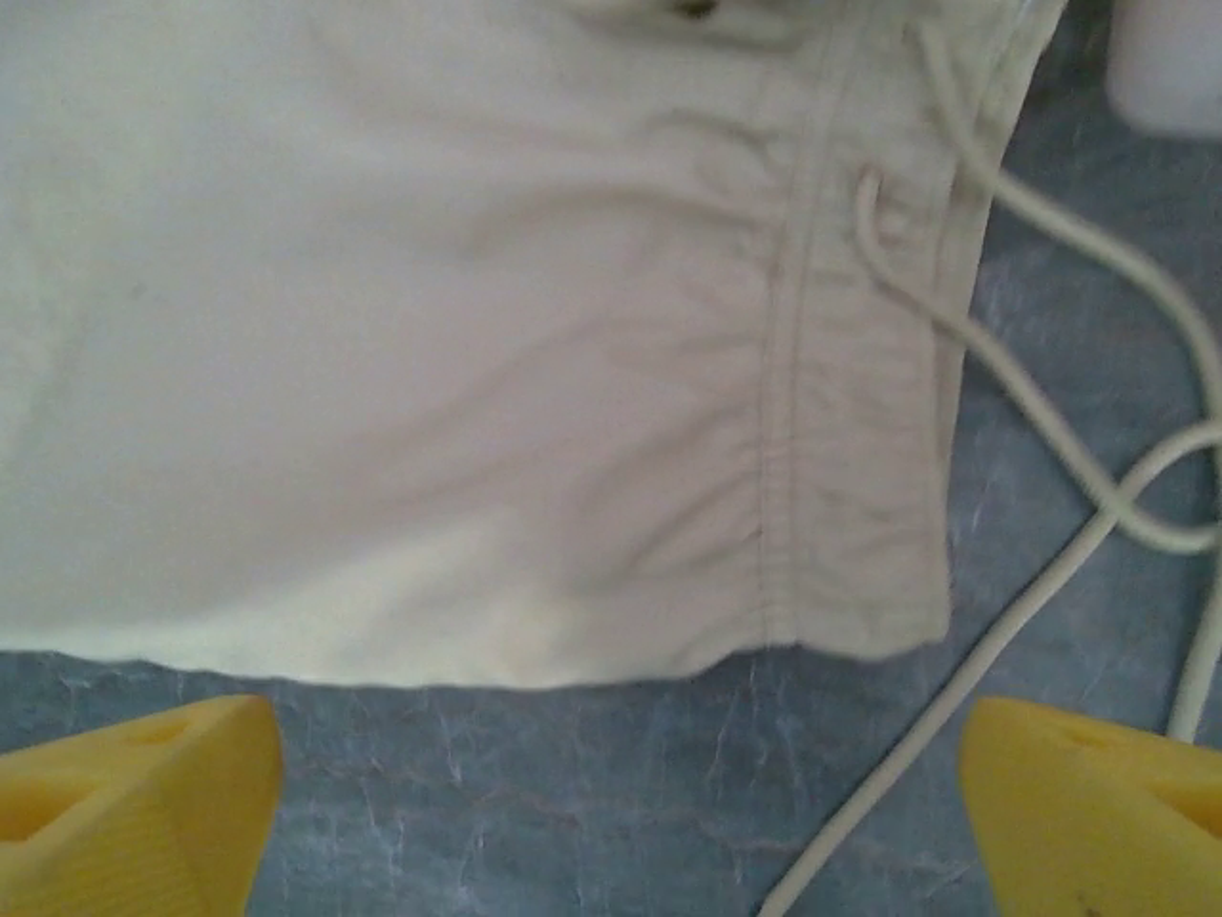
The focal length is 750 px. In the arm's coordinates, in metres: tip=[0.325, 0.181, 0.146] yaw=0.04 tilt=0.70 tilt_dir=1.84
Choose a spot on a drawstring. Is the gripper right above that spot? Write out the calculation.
Drawstring: at (1114, 497)
Where the gripper would land: (700, 674)
Offset right in the image: about 0.113 m
Offset up in the image: about 0.047 m
Image right, in the arm's axes = (cos(yaw), sin(yaw)) = (cos(0.04), sin(0.04)) = (0.999, 0.040)
Image up, in the arm's axes = (-sin(yaw), cos(yaw)) = (-0.040, 0.999)
Move = offset right * image right + offset up * image up = 0.113 * (0.999, 0.040) + 0.047 * (-0.040, 0.999) = (0.111, 0.051) m
Target = tip + move = (0.325, 0.181) + (0.111, 0.051) = (0.436, 0.232) m
Distance to move = sqrt(0.111^2 + 0.051^2) = 0.122 m
Lined up (within 0.02 m)? 0.122 >= 0.02, so no
